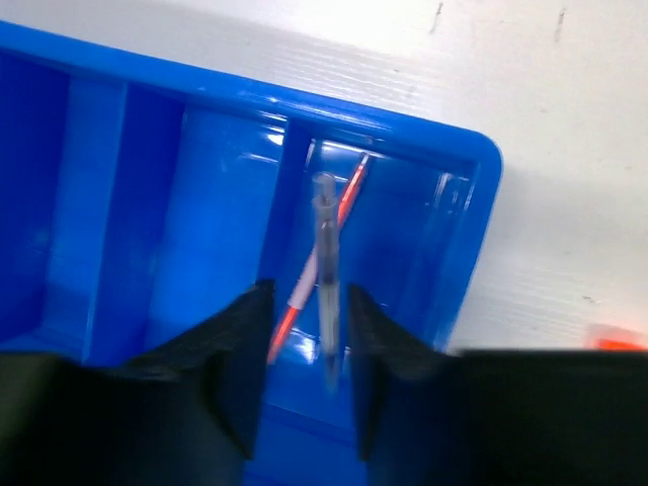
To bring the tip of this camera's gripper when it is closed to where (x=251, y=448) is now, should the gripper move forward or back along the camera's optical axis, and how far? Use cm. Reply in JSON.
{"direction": "back", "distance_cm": 3.6}

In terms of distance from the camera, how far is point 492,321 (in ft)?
0.790

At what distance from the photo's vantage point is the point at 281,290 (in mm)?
250

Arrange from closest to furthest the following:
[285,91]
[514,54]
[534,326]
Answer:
1. [285,91]
2. [514,54]
3. [534,326]

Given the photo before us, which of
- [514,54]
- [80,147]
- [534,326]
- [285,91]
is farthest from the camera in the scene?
[80,147]

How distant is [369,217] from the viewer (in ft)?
0.782

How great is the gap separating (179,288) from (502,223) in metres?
0.208

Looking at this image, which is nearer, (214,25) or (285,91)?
(285,91)

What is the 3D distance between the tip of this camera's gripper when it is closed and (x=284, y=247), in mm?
87

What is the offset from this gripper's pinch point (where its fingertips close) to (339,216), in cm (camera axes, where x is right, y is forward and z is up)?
(1.5, 8.9, 3.5)

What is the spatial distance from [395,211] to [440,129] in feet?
0.293

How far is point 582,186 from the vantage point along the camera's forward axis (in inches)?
8.70

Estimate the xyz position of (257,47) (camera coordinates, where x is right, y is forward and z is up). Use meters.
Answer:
(-0.040, 0.239, 0.121)

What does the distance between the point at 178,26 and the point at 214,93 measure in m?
0.120

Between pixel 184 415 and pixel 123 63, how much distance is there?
16.1cm

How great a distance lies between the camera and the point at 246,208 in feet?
0.818

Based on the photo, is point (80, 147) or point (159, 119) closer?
point (159, 119)

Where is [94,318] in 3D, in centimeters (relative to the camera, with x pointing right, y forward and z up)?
(-12.5, 21.6, -3.9)

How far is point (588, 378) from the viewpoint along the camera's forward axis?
0.108 feet

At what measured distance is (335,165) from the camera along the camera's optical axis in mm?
237

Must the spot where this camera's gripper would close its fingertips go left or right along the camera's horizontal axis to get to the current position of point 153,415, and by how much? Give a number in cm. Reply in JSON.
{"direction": "left", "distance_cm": 1.6}

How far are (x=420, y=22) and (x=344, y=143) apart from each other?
0.079 m

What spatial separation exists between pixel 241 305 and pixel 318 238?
12.8 cm

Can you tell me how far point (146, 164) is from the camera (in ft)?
0.730

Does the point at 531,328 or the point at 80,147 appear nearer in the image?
the point at 531,328

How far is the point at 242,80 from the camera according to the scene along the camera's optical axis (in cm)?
15.9

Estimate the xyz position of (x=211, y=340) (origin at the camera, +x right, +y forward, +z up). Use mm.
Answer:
(-25, 88, -21)
